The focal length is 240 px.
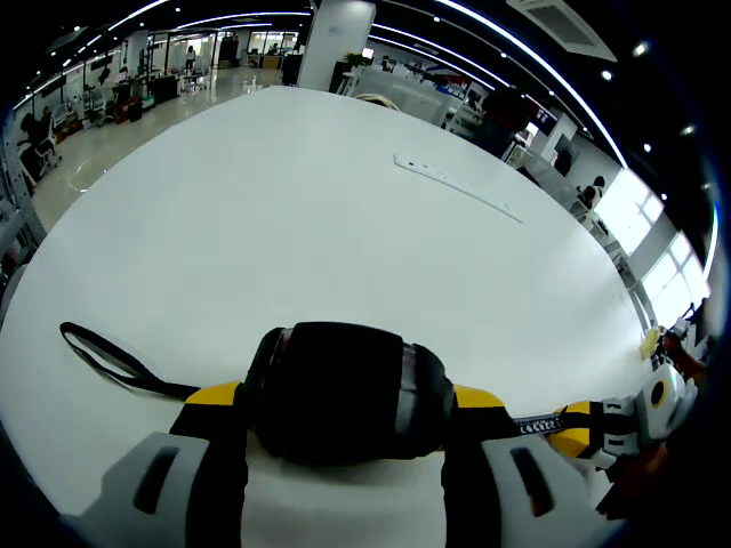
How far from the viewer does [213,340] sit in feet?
0.43

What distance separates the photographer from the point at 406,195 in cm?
30.3

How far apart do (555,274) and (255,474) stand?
50.2cm

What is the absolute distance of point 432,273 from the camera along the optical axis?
22.4cm

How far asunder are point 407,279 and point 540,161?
1.92 m

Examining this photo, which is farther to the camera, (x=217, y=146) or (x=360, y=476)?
(x=217, y=146)

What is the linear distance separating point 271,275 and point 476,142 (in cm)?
301.5

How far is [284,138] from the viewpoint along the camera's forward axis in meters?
0.33

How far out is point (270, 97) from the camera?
51.1 cm

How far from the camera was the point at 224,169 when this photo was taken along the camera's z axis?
239 mm

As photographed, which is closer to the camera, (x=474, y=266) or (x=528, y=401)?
(x=528, y=401)

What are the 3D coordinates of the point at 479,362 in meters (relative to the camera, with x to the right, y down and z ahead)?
(0.103, 0.070, 0.176)

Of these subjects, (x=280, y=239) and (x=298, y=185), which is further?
(x=298, y=185)

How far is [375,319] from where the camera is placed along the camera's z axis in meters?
0.17

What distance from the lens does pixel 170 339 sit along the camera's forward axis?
4.68 inches

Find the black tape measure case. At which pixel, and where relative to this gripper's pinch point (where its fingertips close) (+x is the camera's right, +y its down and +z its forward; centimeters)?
(339, 389), offset (-0.8, -2.7, -5.2)

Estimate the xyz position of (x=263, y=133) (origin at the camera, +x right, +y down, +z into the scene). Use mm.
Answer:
(-157, -246, 328)

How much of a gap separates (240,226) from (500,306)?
0.27 meters
